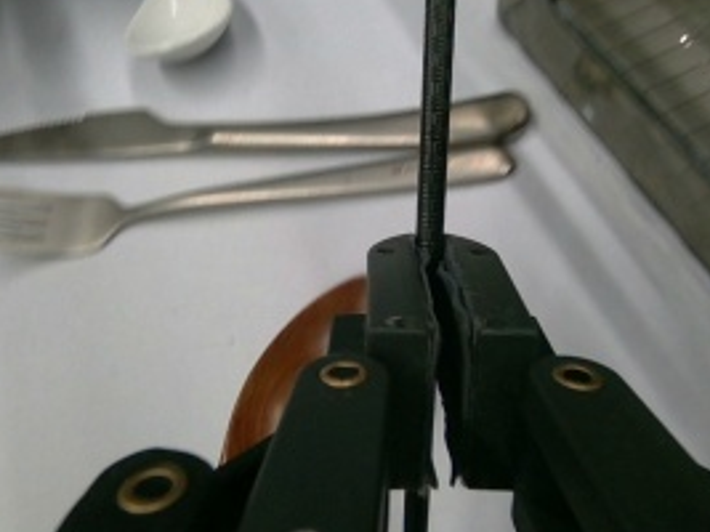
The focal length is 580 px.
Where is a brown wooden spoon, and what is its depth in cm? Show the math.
Location: (296, 347)
Edge pixels: (221, 454), (354, 278)
Size in the image = sqrt((354 - 221)^2 + (454 - 278)^2) = 221 px
Actual size ≈ 5.8 cm
Depth = focal length * actual size / size in the image = 580 * 5.8 / 221 = 15.2 cm
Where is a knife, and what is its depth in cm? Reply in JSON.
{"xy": [123, 134], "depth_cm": 21.2}
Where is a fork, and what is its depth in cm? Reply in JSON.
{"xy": [22, 222], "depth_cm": 20.1}
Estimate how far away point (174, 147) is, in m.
0.204
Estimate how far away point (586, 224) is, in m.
0.171
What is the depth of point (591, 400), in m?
0.064
